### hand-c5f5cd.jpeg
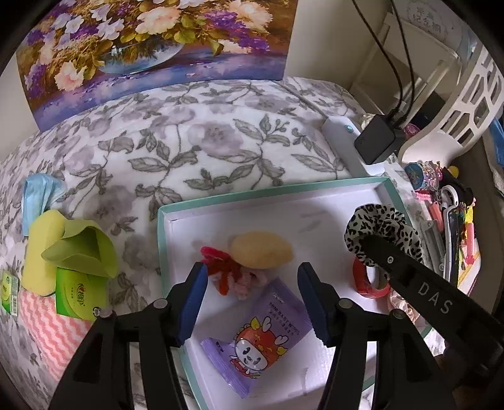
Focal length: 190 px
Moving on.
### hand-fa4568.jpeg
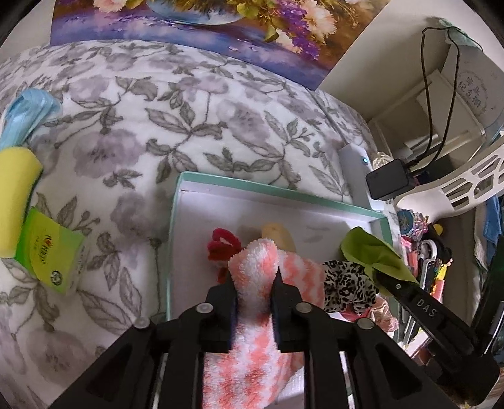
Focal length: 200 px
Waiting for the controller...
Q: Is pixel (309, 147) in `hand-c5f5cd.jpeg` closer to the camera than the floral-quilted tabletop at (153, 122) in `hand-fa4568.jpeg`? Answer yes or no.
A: No.
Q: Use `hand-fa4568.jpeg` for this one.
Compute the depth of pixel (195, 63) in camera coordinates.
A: 24.9 centimetres.
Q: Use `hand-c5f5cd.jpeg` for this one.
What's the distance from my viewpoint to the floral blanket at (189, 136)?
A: 22.9 centimetres.
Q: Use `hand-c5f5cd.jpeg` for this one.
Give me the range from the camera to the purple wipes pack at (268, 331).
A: 13.5 centimetres.
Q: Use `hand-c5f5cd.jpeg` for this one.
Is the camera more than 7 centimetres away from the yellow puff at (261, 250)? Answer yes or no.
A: Yes.
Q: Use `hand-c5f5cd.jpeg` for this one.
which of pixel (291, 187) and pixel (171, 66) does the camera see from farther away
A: Pixel (171, 66).
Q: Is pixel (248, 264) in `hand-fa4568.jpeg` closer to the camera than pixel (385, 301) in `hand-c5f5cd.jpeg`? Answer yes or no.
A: Yes.
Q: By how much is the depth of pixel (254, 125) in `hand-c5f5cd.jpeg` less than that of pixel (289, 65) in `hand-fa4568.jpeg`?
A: 5.8 centimetres.
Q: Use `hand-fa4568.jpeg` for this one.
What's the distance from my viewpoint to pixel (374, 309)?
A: 19.8 centimetres.
